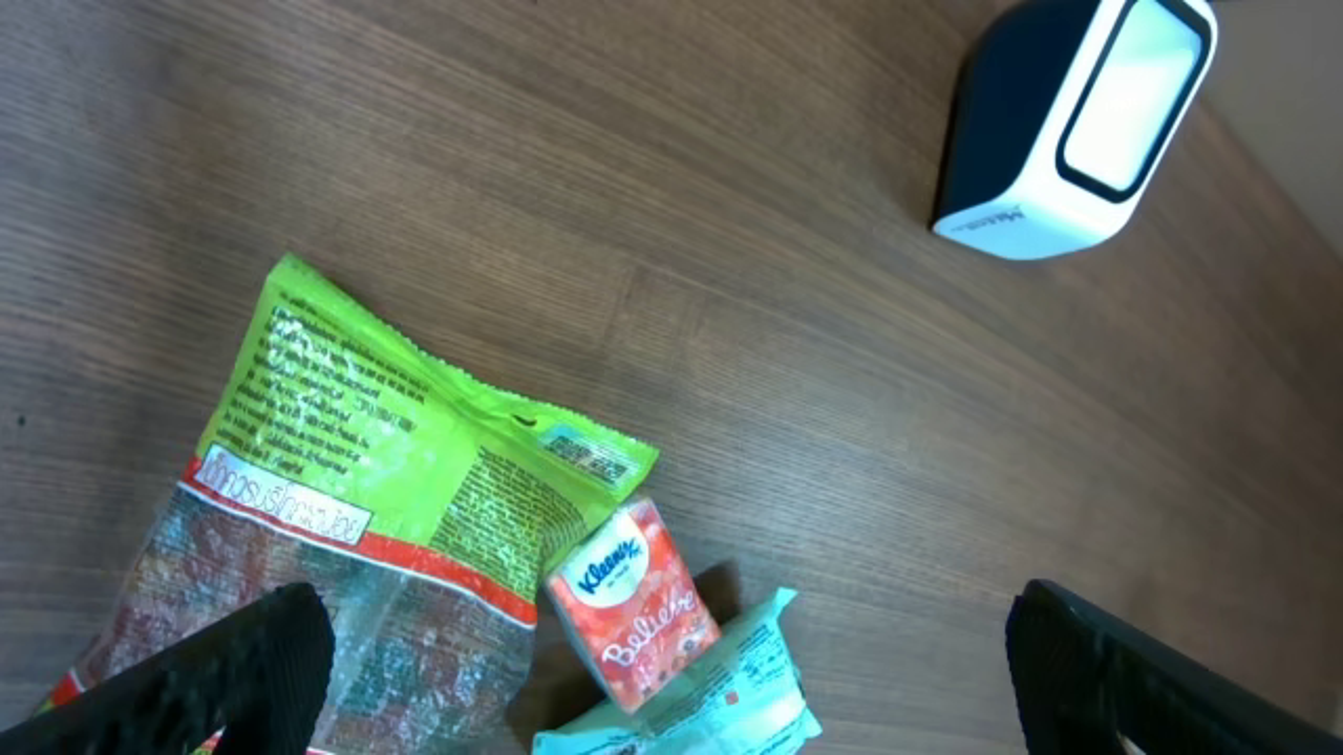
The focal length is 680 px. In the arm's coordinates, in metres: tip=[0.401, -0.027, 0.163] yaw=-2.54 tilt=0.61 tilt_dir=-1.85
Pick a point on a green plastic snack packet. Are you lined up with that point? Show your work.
Green plastic snack packet: pixel (389, 483)
Where the gripper would land if lowered vertically: (465, 453)
Offset right in the image ≈ -0.022 m
Offset up in the image ≈ -0.008 m
Image right, in the arm's axes = (cos(yaw), sin(yaw)) = (cos(-2.54), sin(-2.54)) = (-0.824, -0.566)
Image up, in the arm's axes = (-sin(yaw), cos(yaw)) = (0.566, -0.824)
Move = offset right × image right + offset up × image up = -0.022 × (-0.824, -0.566) + (-0.008) × (0.566, -0.824) = (0.014, 0.019) m
Target = tip + move = (0.401, -0.027) + (0.014, 0.019) = (0.415, -0.008) m
Distance to move = √(0.014² + 0.019²) = 0.024 m
Lined up (within 0.02 m)? 0.024 ≥ 0.02, so no
